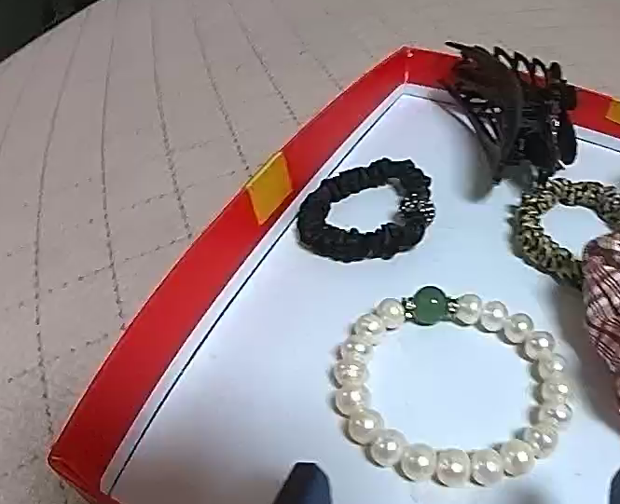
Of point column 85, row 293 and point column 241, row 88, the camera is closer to point column 85, row 293.
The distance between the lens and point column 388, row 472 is 0.143 metres.
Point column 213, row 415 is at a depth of 0.162 metres.
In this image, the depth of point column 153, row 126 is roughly 0.308 metres.
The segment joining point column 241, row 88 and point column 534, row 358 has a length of 0.243 metres.
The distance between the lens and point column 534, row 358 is 0.161 metres.
